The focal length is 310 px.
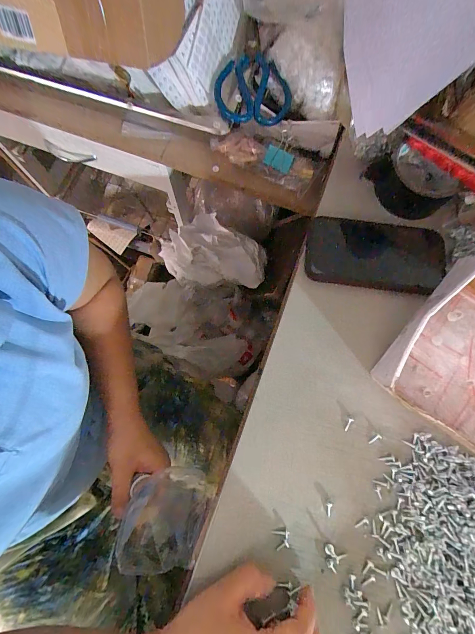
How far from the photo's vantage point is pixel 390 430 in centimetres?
32.7

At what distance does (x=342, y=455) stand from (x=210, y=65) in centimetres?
51.5

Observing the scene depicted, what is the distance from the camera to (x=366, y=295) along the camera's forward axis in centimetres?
36.5

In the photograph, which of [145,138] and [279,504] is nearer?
[279,504]

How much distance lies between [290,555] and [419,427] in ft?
0.600

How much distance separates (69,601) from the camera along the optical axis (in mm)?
399

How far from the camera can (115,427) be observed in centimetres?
36.6

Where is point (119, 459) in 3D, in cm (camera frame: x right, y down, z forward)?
(-13.7, 16.5, 35.9)

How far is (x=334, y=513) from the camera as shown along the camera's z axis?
0.997 feet

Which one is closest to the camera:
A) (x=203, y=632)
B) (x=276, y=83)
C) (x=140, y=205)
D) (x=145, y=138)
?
(x=203, y=632)

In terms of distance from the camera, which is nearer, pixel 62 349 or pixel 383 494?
pixel 62 349

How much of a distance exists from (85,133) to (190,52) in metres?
0.225

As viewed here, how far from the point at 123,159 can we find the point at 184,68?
0.200m

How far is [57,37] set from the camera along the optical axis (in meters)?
0.374

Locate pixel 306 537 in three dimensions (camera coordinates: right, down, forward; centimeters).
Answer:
(6.7, 21.4, 30.0)

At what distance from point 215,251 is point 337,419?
0.473 metres

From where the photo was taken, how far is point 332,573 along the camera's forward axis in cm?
29.3

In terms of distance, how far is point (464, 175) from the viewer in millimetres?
350

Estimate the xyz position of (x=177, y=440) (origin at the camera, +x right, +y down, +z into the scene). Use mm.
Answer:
(-92, 188, 471)

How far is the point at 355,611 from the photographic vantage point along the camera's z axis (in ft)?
0.932

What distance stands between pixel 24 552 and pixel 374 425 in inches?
18.94

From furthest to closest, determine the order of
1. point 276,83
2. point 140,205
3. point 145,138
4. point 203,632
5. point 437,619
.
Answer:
point 140,205 > point 145,138 > point 276,83 > point 437,619 > point 203,632

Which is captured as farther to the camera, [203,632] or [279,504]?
[279,504]
